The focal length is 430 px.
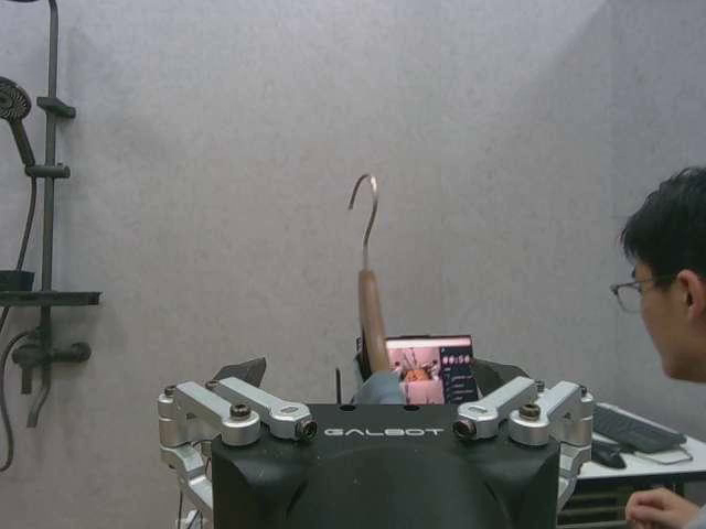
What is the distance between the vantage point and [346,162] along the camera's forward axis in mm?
1397

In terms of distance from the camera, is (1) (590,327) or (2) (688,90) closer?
(2) (688,90)

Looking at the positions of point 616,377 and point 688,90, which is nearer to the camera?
point 688,90

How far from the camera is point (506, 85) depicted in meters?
1.476

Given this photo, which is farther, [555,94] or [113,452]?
[555,94]

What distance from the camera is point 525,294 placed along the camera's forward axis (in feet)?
4.808

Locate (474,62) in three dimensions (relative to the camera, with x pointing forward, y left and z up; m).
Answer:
(1.463, -0.432, 0.703)

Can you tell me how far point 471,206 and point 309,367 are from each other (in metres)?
0.753

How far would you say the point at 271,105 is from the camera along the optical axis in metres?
1.371

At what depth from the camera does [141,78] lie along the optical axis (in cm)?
132.4

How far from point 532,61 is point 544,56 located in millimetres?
50

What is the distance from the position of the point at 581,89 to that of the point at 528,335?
0.889 metres

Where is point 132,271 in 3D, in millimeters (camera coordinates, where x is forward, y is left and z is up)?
(1305, 654, -12)

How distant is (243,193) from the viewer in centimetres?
135.3

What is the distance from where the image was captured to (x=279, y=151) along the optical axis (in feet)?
4.496

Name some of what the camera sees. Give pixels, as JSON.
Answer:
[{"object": "metal hook", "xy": [372, 220]}]

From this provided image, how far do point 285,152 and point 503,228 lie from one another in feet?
2.524

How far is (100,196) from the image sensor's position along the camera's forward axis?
1.299 m
